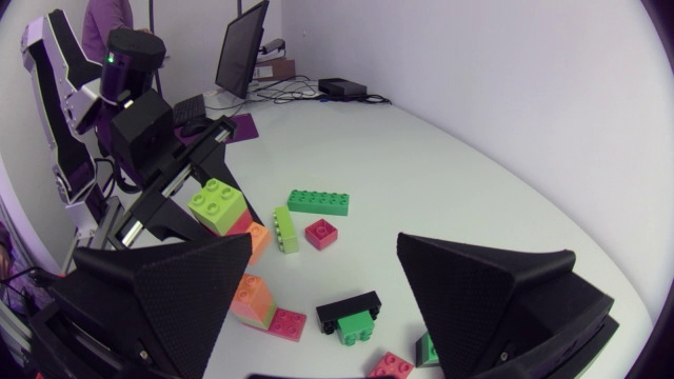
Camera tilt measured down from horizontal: 36°
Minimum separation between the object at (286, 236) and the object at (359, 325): 12.2 cm
